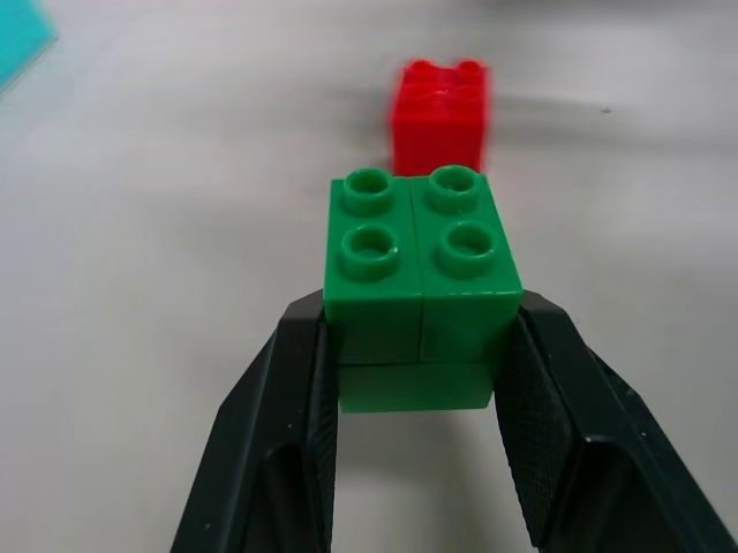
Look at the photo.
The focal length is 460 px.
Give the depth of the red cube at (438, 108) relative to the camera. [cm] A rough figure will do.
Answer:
The depth is 14 cm.
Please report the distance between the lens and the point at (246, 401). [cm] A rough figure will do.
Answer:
Around 7 cm.
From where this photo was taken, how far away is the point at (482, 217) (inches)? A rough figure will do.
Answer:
3 in or so.
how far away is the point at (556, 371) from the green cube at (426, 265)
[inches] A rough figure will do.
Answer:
Approximately 1 in.
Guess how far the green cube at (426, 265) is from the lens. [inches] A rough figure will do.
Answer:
Somewhere near 3 in.
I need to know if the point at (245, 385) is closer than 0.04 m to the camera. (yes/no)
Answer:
no
